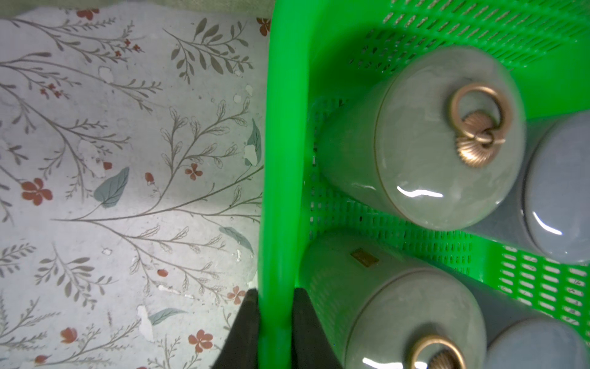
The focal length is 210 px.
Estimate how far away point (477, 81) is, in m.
0.085
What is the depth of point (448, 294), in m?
0.098
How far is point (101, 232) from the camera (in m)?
0.157
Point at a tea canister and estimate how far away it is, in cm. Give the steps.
Location: (421, 148)
Endpoints: (388, 80), (476, 221)
Apparent span = sqrt((476 - 388)**2 + (221 - 80)**2) = 166 px
Actual span ~ 7.0 cm
Depth = focal length * actual span / apparent span = 210 * 7.0 / 166 = 8.9 cm
